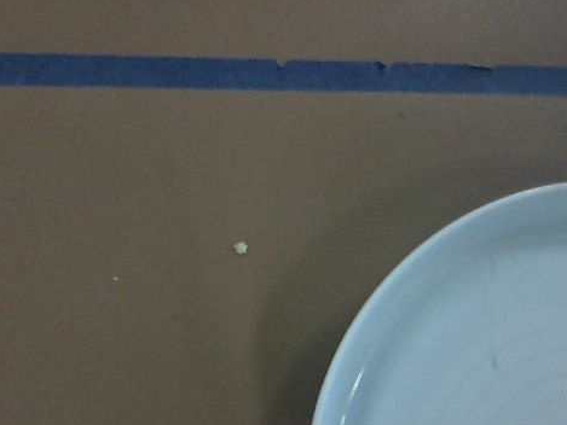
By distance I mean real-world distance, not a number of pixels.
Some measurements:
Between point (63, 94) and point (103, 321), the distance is 65 mm.
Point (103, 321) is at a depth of 154 mm.
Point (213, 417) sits 156 mm from the camera.
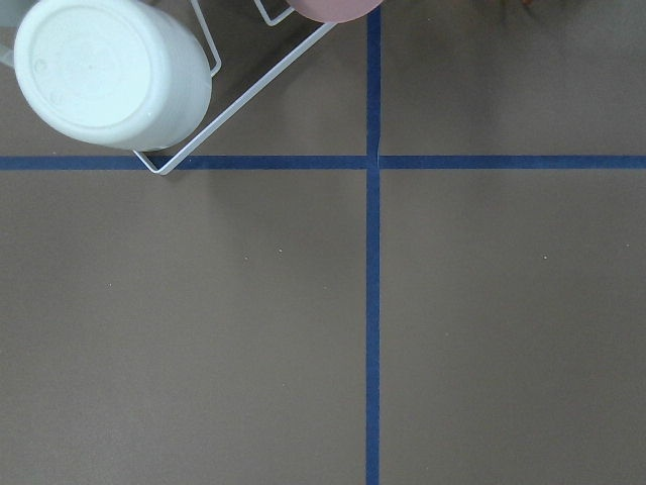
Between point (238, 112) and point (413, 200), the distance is 139 mm.
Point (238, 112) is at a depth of 334 mm.
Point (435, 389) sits 345 mm from the camera.
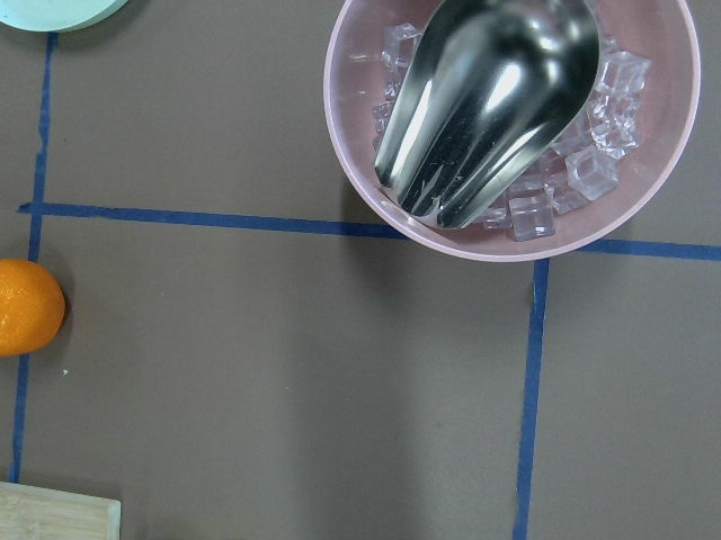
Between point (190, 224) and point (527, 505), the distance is 330 mm.
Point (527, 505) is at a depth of 375 mm.
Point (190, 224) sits 412 mm from the camera.
